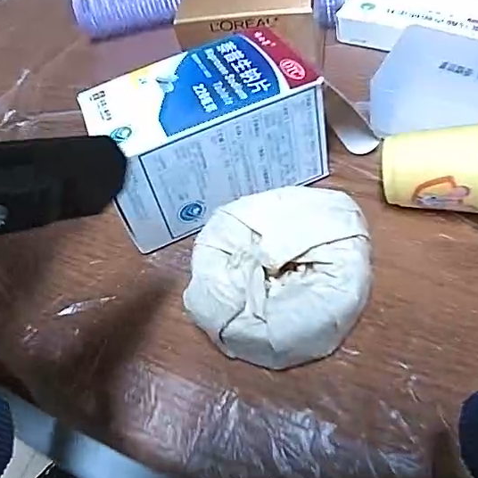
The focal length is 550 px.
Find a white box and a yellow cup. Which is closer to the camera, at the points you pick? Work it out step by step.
White box: at (383, 6), depth ≈ 24.7 cm
Yellow cup: at (462, 168), depth ≈ 16.1 cm
Comparison: 16.1 < 24.7
Closer to the camera: yellow cup
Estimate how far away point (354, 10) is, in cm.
24.9
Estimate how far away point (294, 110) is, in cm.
17.3
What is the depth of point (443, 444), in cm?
13.7
